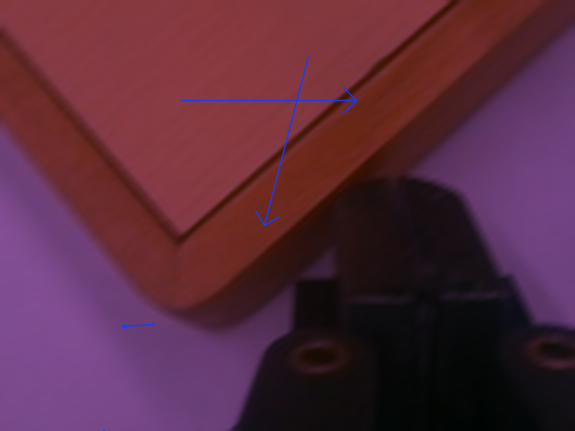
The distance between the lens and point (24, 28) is 11.4 cm.
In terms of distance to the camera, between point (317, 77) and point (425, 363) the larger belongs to point (317, 77).
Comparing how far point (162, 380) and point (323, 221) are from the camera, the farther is point (162, 380).
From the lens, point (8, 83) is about 11.2 cm away.
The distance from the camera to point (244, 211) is 10.0 cm.
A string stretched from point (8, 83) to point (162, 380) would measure 5.2 cm.
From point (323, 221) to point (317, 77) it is 2.5 cm.
